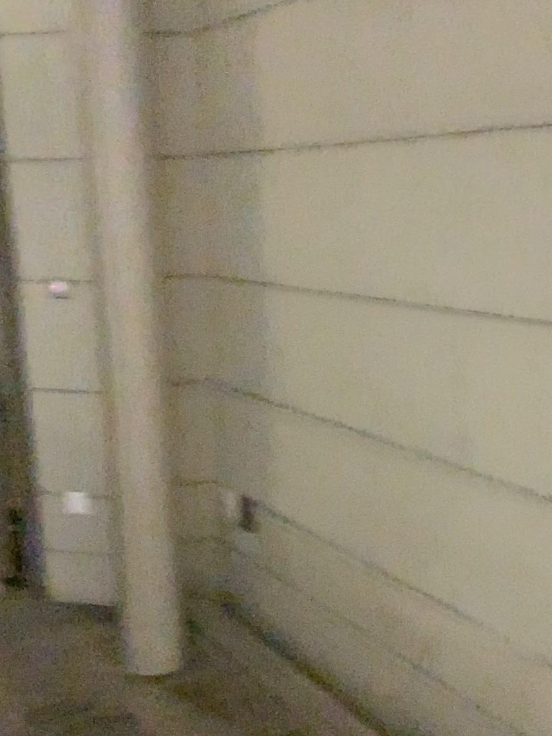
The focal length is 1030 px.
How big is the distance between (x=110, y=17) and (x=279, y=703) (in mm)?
2038

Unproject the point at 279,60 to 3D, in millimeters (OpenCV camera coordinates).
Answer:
(11, -890, 3063)

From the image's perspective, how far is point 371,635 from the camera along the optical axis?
2.98 m

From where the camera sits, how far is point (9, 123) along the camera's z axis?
12.0ft

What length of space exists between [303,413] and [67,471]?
1.08m

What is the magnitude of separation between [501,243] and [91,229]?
1436 millimetres

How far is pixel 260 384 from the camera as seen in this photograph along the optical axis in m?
3.39

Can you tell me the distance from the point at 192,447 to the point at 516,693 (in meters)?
1.78

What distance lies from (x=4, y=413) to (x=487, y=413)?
214cm

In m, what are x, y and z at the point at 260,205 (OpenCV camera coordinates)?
(-0.05, -0.50, 3.25)

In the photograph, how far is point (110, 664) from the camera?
131 inches

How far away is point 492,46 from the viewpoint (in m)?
2.27

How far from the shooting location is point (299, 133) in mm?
3012

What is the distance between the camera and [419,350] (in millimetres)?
2623

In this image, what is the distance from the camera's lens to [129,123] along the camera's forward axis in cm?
303

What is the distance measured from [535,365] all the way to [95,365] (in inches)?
61.1

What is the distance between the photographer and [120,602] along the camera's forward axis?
3.28 metres

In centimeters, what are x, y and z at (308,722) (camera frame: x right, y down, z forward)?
(9, 100, 285)
